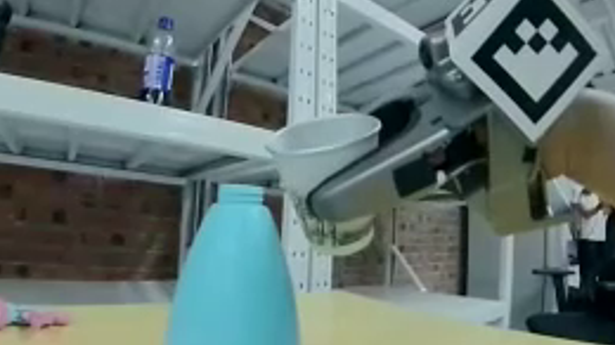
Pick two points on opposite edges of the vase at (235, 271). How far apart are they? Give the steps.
Actual size ≈ 6.1 cm
Endpoints: (177, 279), (287, 265)
Size in the image = sqrt((287 - 177)^2 + (279 - 265)^2) = 111 px
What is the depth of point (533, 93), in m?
0.155
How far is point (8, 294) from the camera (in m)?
0.712
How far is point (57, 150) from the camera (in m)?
0.843
